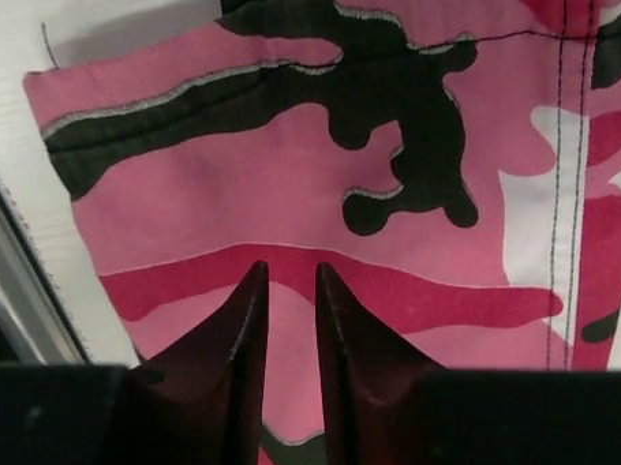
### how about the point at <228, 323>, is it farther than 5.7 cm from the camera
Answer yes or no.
yes

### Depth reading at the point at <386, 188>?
Its depth is about 16.1 cm.

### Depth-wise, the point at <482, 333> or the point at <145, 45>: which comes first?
The closer one is the point at <145, 45>.

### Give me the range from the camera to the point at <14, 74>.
Maybe 15.4 cm.

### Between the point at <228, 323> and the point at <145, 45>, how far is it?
I get 9.0 cm.

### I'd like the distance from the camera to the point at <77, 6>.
About 14.2 cm from the camera.

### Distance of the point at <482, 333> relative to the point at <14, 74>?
Close to 17.4 cm.

